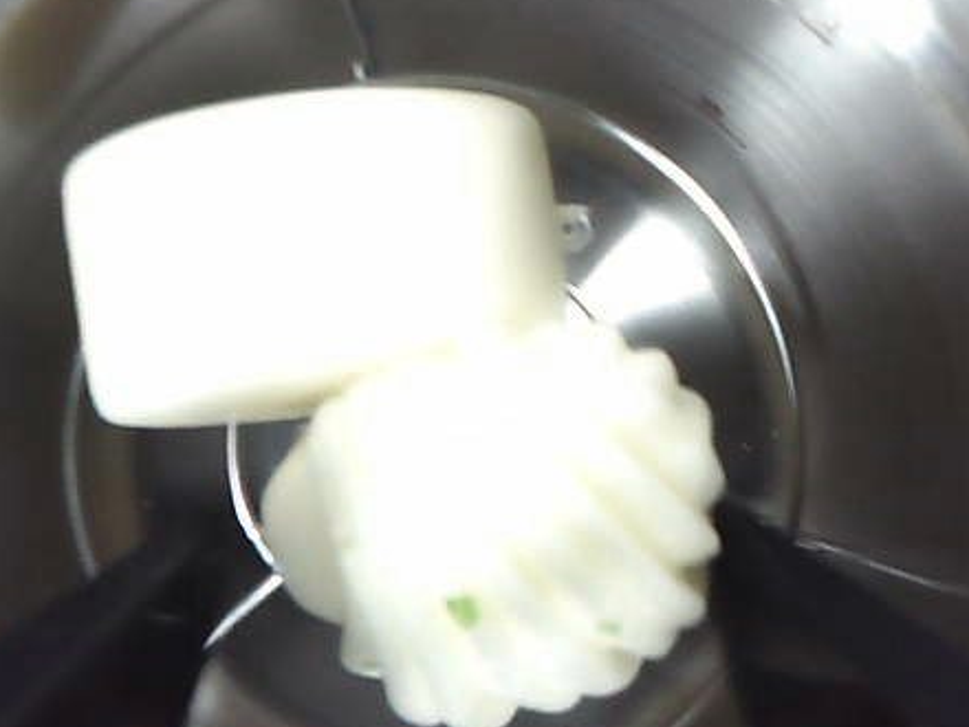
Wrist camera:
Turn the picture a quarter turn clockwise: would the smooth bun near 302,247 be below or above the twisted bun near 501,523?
Above.
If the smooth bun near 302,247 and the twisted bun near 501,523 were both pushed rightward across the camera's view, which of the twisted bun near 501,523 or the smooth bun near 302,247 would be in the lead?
The twisted bun.
